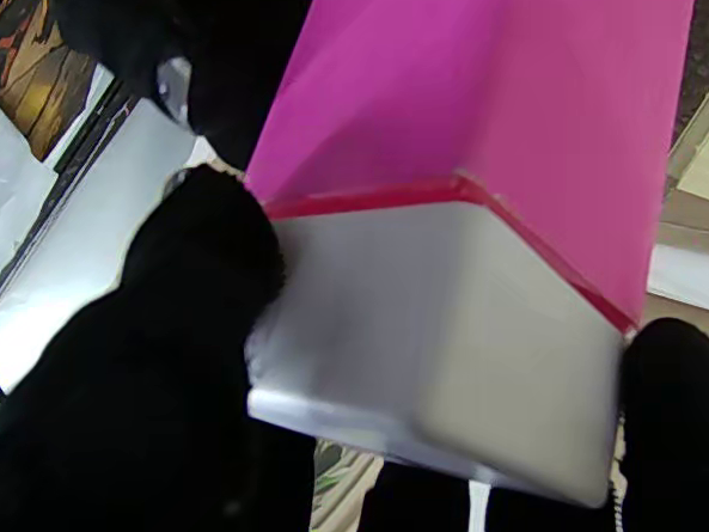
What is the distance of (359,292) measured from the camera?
9.8 centimetres

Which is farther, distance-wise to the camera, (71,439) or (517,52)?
(517,52)

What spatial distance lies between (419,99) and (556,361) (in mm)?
48

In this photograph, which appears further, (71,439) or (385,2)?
(385,2)

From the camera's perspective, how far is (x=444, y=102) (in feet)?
0.34

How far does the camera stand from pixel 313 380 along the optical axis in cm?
9.7

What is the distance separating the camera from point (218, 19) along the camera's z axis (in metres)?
0.17

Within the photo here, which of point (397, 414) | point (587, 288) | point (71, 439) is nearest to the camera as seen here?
point (71, 439)

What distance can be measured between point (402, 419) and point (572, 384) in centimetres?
3.6

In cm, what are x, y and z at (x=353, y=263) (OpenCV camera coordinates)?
(0.0, 0.0, 10.1)

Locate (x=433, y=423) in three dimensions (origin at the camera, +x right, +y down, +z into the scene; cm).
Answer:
(1.1, 2.1, 8.5)

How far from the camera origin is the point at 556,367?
10.4cm

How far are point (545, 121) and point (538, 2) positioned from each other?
20 millimetres

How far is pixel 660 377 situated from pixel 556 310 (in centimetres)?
2.3

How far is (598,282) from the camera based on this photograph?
11.4cm

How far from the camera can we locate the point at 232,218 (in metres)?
0.09

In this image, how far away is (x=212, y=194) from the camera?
93 mm

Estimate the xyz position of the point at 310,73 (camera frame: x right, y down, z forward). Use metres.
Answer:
(-0.008, -0.037, 0.129)

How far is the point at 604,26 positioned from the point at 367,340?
76 millimetres

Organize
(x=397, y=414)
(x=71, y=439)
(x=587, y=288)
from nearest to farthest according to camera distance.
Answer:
(x=71, y=439) < (x=397, y=414) < (x=587, y=288)

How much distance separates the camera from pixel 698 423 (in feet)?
0.34

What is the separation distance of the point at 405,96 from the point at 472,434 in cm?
5.6
